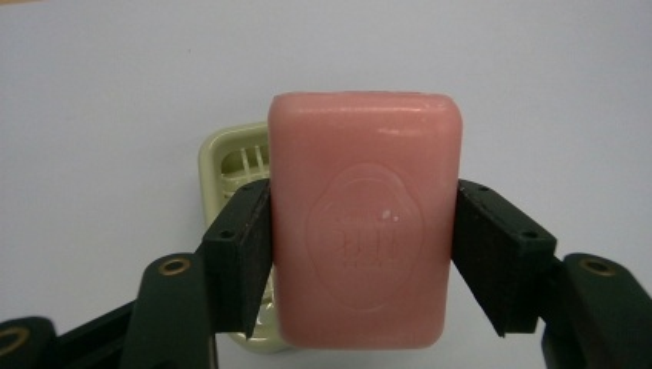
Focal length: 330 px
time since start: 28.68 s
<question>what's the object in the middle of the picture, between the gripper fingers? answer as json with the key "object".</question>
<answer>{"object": "pink bar of soap"}</answer>
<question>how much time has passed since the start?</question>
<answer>28.68 s</answer>
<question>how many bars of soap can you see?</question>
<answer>there is one bar of soap.</answer>
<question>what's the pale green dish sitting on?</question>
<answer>it's sitting on a plain whitish surface.</answer>
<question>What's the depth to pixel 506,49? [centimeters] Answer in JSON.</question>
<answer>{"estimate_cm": 30}</answer>
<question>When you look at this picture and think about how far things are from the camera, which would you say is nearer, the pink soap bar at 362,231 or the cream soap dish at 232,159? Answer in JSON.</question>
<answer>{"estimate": "pink soap bar"}</answer>
